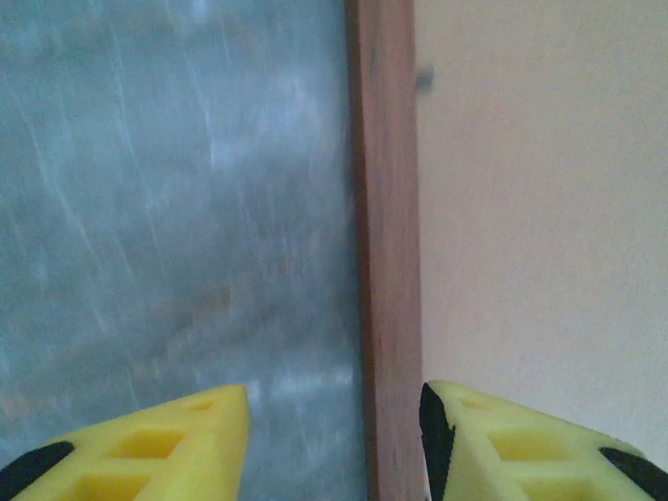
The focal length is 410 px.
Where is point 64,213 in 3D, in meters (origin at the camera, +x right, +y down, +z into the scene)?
(-0.074, -0.011, 0.113)

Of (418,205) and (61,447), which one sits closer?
(61,447)

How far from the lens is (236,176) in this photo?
0.119 metres

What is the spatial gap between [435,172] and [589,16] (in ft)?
0.228

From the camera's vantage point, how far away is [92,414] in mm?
122

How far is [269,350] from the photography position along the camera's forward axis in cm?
12.8

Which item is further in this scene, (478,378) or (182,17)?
(478,378)

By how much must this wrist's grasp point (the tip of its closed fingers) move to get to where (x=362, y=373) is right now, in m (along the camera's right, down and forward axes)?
(0.010, 0.005, 0.040)

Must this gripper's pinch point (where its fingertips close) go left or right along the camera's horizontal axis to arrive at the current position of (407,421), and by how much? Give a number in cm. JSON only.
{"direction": "right", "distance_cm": 2.4}

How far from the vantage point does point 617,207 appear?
13.8cm

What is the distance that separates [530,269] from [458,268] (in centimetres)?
2.5

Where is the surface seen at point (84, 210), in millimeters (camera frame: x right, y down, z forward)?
(-68, -11, 114)

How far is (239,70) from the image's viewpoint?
0.115m

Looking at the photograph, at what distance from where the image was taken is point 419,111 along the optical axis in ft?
0.406

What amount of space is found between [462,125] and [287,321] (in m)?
0.081

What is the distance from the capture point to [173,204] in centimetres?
11.7

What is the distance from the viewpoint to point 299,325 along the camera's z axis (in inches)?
5.06

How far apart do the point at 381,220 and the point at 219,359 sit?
0.065 m

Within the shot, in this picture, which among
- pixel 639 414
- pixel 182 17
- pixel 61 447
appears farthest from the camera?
pixel 639 414

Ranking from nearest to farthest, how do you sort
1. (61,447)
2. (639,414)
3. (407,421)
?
(61,447)
(407,421)
(639,414)

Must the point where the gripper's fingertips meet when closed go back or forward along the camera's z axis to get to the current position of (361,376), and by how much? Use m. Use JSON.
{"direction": "forward", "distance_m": 0.041}

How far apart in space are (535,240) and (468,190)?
29mm

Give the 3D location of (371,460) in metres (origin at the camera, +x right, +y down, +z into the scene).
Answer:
(0.014, 0.069, 0.135)

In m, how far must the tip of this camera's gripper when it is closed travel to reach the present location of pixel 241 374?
0.045

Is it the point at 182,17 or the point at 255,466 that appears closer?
the point at 182,17

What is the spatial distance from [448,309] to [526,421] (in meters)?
0.064

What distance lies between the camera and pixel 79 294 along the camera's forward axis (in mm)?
117
